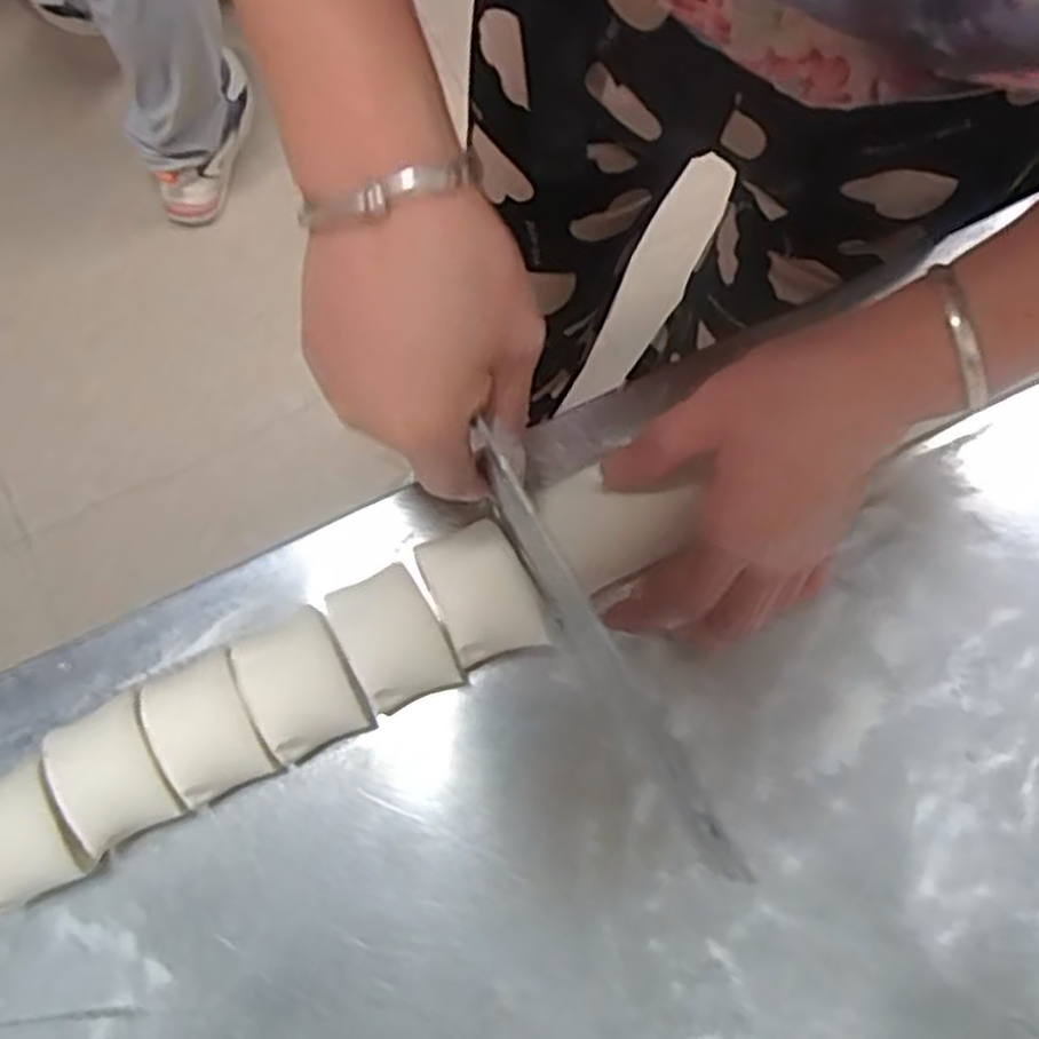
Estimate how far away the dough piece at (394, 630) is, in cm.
38.5
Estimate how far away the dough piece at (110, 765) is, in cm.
37.4
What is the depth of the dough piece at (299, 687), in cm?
38.3
